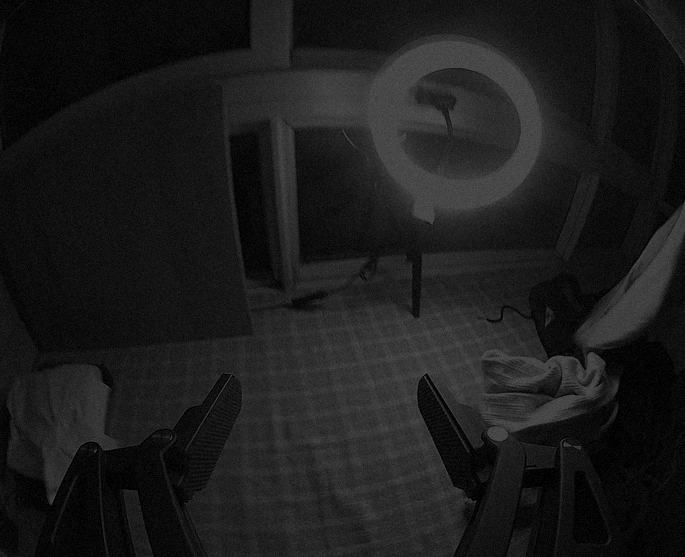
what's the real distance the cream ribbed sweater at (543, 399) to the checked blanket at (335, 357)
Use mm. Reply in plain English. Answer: The segment joining the cream ribbed sweater at (543, 399) and the checked blanket at (335, 357) has a length of 329 mm.
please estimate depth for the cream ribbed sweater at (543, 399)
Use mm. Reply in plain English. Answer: The picture puts the cream ribbed sweater at (543, 399) at a depth of 281 mm.
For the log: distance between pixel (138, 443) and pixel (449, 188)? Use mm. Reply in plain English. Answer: distance from pixel (138, 443) to pixel (449, 188) is roughly 613 mm
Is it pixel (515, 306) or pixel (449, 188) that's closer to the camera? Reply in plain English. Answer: Of pixel (515, 306) and pixel (449, 188), the shallower in depth is pixel (449, 188).
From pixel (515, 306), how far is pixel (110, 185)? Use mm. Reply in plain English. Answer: Going straight from pixel (515, 306) to pixel (110, 185) covers 814 mm.
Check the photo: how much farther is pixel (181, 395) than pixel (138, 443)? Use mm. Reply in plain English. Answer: Seen from the camera, pixel (181, 395) lies further off than pixel (138, 443) by about 81 mm.
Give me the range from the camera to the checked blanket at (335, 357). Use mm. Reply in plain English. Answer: From the lens, the checked blanket at (335, 357) is about 454 mm away.
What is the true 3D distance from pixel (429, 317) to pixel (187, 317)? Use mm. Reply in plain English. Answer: The estimated distance from pixel (187, 317) to pixel (429, 317) is 446 mm.
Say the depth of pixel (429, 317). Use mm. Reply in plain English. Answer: Relative to the camera, pixel (429, 317) sits at a depth of 532 mm.
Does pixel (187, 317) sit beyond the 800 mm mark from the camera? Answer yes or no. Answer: no
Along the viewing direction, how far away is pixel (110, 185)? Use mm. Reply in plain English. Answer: Looking through the camera, pixel (110, 185) is about 310 mm away.
